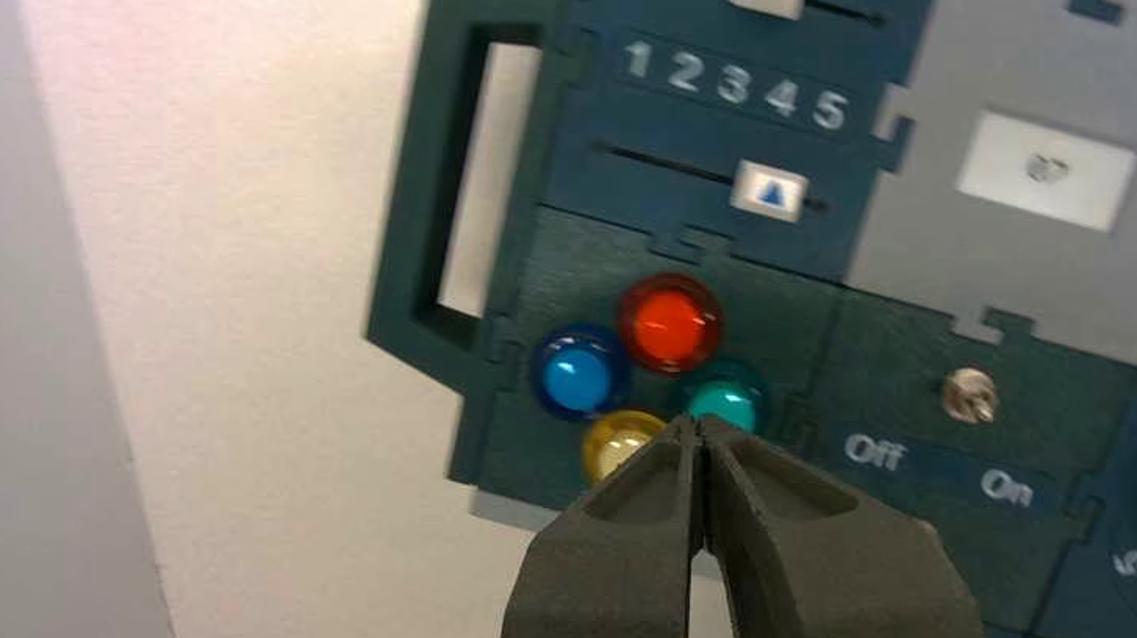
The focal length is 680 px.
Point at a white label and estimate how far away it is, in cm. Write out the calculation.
Location: (1053, 172)
Edges: (968, 150), (1125, 193)
Size in pixels = √((1125 - 968)² + (193 - 150)²) = 163 px
Physical size ≈ 4.2 cm
Depth = focal length · physical size / size in pixels = 680 · 4.2 / 163 = 17.5 cm
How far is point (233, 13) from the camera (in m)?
0.285
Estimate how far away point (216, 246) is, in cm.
30.8
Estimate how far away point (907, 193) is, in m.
0.173
